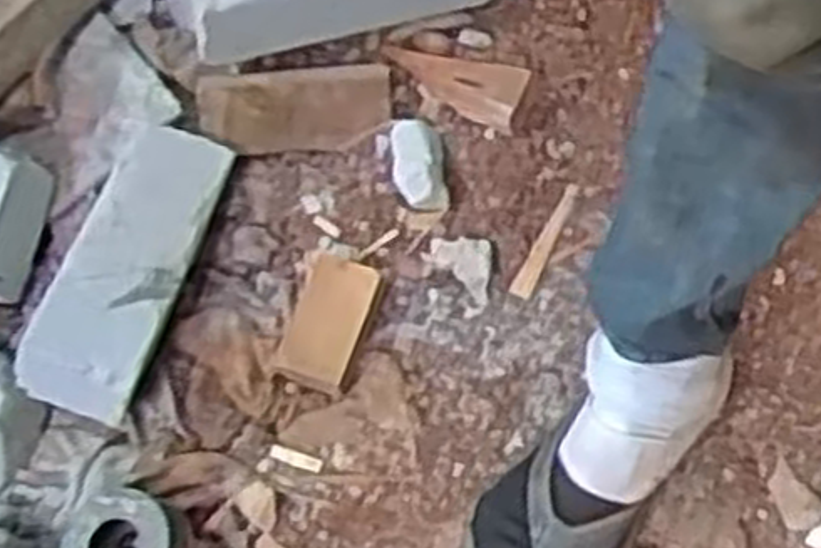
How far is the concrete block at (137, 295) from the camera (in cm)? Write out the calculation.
Edge pixels: (189, 132), (58, 407)
Physical span ~ 22.2 cm
Apparent span = sqrt((189 - 58)**2 + (407 - 132)**2) = 305 px
Focal length ~ 1330 px
Distance from the camera = focal length * physical span / apparent span = 1330 * 22.2 / 305 = 96.8 cm
